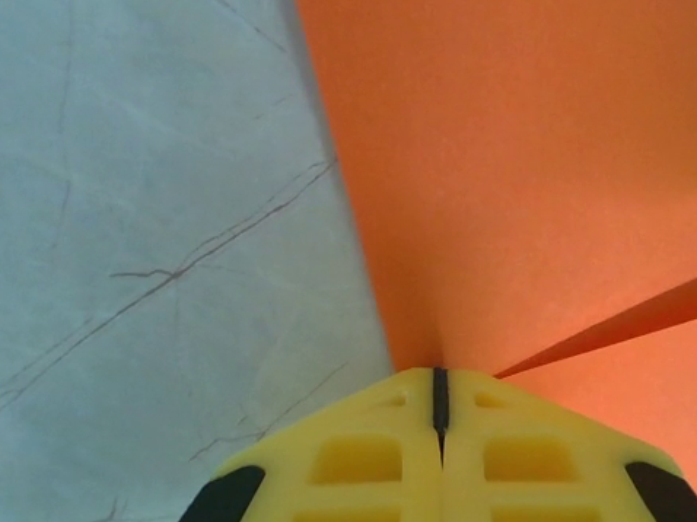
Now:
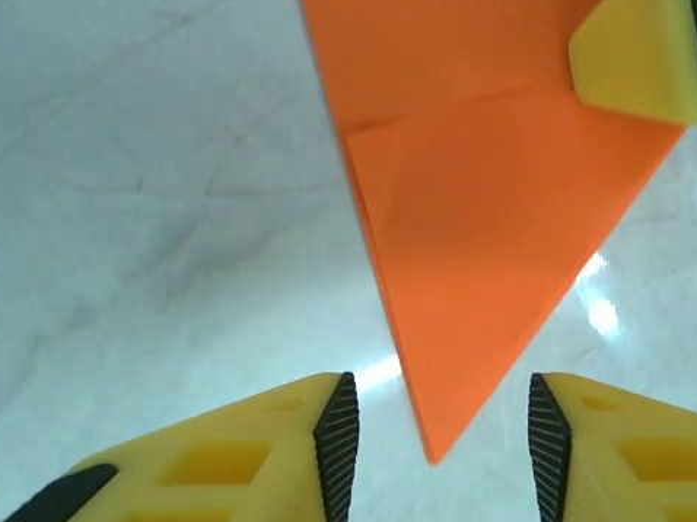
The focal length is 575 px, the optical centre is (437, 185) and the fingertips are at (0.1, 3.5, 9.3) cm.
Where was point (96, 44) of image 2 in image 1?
[29, 326]
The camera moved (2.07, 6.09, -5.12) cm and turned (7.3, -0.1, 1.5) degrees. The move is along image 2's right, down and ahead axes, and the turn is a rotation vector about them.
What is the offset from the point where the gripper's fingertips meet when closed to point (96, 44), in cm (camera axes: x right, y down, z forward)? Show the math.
Match in image 1: (29, 326)
Lens distortion: small
With the camera's turn undone = (29, 326) rotated by (-7.3, 0.1, -1.5) degrees = (18, 418)
Parallax in y = 418 - 44 = 374 px
Pixels from centre = 418 - 185 = 233 px
Depth = (focal length × move down - pixels from centre × move ahead) / parallax = (575 × 6.09 - 233 × (-5.12)) / 374 = (3501.75 - (-1192.96)) / 374 = 4694.71 / 374 = 12.6 cm
Right of the camera = (x - centre x) × depth / focal length = (96 - 437) × 12.6 / 575 = -7.5 cm
Down from the camera = (y - centre y) × depth / focal length = (44 - 185) × 12.6 / 575 = -3.1 cm
From the fingertips = (right, down, depth) - fingertips = (-7.5, -3.1, 12.6) - (0.1, 3.5, 9.3) = (-7.6, -6.6, 3.3) cm
Between the fingers? no
